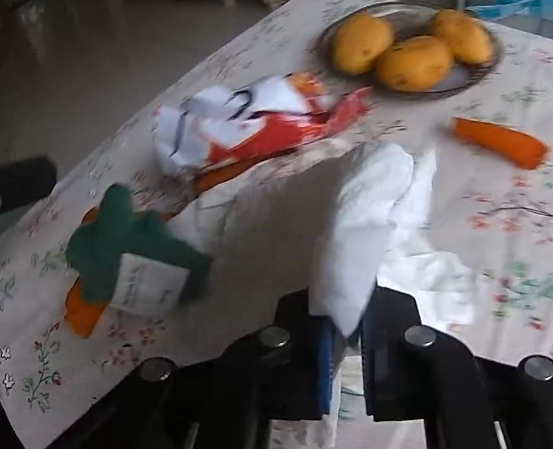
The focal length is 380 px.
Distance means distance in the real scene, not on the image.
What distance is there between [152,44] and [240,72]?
1.413 metres

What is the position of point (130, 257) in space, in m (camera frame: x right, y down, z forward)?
(-0.062, 0.015, 0.153)

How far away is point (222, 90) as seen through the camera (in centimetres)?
17.6

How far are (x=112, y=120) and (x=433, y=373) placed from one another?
126.3 centimetres

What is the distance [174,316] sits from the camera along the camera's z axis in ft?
0.584

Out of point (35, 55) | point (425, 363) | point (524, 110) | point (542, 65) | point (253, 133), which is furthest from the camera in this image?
point (35, 55)

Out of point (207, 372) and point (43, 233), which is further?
point (43, 233)

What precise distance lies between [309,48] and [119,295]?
0.254 meters

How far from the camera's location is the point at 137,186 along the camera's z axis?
238 mm

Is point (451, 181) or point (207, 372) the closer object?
point (207, 372)

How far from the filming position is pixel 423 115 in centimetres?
23.1

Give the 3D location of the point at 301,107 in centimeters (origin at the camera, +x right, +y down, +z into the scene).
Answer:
(1.2, -6.0, 18.9)

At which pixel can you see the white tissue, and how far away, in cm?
[372,214], 9.8 cm

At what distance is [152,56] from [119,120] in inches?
16.49

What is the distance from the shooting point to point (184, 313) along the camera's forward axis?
178mm

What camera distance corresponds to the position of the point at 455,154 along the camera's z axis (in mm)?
205

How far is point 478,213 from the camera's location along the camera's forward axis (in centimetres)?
17.8

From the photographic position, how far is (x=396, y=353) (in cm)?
7.6
